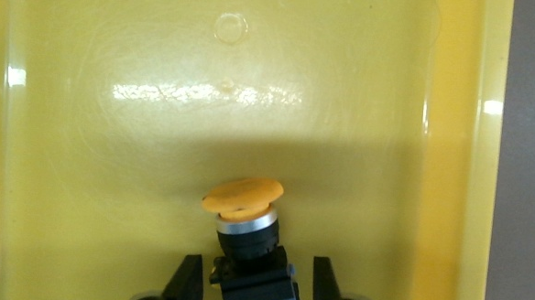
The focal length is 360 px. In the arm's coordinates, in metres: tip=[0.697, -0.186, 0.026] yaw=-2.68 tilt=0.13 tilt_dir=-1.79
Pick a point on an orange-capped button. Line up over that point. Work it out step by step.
Orange-capped button: pixel (247, 228)
Going straight down, the gripper lands at: (259, 275)
Offset right in the picture: about -0.005 m
Offset up in the picture: about 0.022 m
Picture right, in the arm's axes = (cos(yaw), sin(yaw)) = (cos(-2.68), sin(-2.68)) = (-0.895, -0.445)
Picture up, in the arm's axes = (-sin(yaw), cos(yaw)) = (0.445, -0.895)
Move = offset right * picture right + offset up * picture up = -0.005 * (-0.895, -0.445) + 0.022 * (0.445, -0.895) = (0.014, -0.017) m
Target = tip + move = (0.697, -0.186) + (0.014, -0.017) = (0.711, -0.203) m
Distance to move = sqrt(0.014^2 + (-0.017)^2) = 0.022 m
Lined up already (within 0.02 m)? 0.022 >= 0.02, so no
